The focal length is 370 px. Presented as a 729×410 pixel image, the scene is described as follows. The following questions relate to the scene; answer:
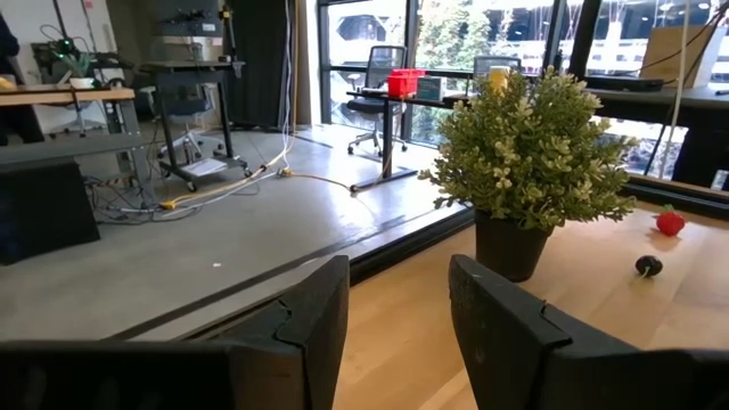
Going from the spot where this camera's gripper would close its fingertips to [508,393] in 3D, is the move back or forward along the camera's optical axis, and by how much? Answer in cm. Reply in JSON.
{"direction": "back", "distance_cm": 3.9}

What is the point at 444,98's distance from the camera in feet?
6.761

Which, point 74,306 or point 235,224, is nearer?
point 74,306

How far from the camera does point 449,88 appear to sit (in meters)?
2.265

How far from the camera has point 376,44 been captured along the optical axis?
11.592ft

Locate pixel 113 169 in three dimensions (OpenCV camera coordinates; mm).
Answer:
(-1742, -270, 2499)

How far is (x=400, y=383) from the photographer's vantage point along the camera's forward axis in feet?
0.909

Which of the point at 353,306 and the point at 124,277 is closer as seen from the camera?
the point at 353,306

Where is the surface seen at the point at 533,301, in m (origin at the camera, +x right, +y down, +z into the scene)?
(0.034, 0.019, 0.075)

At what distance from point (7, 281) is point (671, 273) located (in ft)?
7.405

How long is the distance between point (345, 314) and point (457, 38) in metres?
3.446

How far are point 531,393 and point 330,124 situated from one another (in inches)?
160.31

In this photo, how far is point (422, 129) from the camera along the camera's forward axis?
339.4 centimetres

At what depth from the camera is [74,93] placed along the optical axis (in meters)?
1.659

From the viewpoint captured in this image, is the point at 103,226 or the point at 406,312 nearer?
the point at 406,312

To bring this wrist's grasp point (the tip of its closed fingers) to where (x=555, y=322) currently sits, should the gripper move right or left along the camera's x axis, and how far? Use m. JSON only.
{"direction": "right", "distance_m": 0.024}

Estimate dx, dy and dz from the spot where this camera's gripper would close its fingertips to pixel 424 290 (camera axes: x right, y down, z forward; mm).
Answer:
(48, 66, 273)

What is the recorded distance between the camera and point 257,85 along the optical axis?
11.551 feet

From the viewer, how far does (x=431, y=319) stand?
0.343 meters

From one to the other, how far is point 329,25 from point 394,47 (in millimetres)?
912

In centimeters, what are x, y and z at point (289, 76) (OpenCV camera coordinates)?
(-73.3, -123.6, 345.1)

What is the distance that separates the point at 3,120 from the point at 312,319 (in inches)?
122.42

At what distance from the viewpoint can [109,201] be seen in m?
2.349

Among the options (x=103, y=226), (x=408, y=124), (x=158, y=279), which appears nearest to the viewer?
(x=158, y=279)

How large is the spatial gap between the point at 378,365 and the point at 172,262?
1745 mm

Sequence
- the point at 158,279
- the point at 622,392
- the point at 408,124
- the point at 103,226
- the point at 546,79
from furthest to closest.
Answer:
1. the point at 408,124
2. the point at 103,226
3. the point at 158,279
4. the point at 546,79
5. the point at 622,392

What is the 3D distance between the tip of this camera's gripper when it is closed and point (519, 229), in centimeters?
27.3
